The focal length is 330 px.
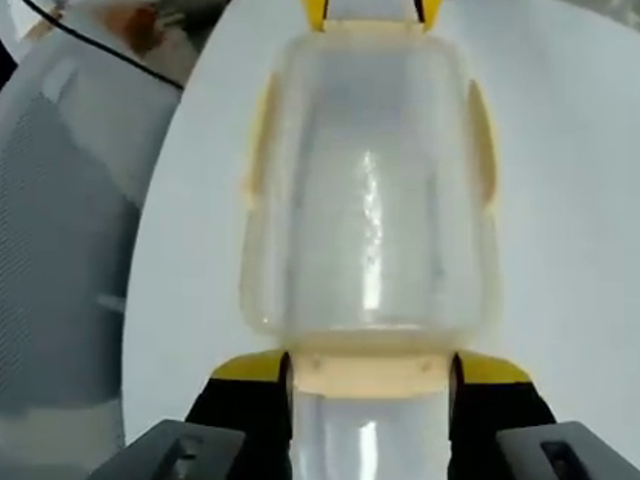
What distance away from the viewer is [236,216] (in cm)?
25.6

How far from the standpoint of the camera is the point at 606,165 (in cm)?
22.7

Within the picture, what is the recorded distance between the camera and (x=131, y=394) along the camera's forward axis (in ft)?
0.73

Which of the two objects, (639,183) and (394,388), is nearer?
(394,388)

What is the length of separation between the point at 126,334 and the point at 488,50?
0.46 meters

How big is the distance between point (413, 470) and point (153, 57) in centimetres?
79.3

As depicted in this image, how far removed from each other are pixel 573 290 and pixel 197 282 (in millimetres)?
301

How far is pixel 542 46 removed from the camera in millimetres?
279

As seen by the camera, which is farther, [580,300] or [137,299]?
[137,299]

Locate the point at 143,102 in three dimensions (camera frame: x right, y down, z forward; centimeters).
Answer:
(-18.7, -13.4, 27.9)

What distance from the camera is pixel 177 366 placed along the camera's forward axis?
22.7cm

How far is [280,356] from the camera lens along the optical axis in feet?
0.36

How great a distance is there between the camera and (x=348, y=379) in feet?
0.39

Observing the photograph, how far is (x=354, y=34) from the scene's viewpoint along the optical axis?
16.7 centimetres

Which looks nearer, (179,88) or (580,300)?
(580,300)

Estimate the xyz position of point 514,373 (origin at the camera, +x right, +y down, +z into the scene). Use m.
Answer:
(0.057, 0.042, 0.080)

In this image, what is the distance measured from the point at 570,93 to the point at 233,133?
363mm
